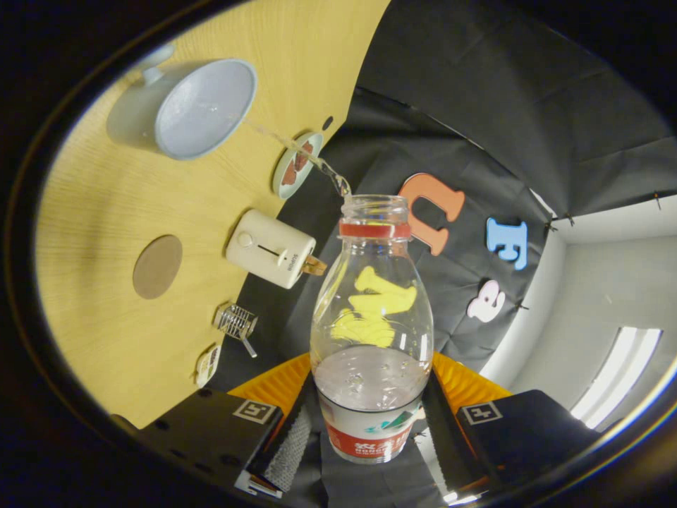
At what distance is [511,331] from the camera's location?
51.14 inches

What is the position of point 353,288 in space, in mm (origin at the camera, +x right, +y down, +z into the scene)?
(6, 16, 91)

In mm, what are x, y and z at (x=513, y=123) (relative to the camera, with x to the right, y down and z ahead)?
(690, -647, 599)

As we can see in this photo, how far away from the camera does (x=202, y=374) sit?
0.493 metres

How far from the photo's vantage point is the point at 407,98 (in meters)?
0.721

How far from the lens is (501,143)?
2.425ft

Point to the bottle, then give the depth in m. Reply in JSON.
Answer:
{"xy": [371, 317], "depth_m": 0.086}

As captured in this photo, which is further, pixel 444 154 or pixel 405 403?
pixel 444 154

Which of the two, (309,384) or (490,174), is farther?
(490,174)

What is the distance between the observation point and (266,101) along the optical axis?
0.824 feet

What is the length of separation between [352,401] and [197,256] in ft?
1.200

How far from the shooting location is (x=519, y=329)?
4.346ft

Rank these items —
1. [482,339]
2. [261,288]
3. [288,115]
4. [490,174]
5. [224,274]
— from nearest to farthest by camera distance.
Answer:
1. [288,115]
2. [224,274]
3. [261,288]
4. [490,174]
5. [482,339]

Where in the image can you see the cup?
[195, 110]

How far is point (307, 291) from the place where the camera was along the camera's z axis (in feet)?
2.689

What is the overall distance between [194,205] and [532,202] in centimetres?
151.9

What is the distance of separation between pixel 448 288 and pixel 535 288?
1099 mm

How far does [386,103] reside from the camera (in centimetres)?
78.8

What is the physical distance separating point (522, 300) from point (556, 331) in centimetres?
96.8

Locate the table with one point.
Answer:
(103,212)
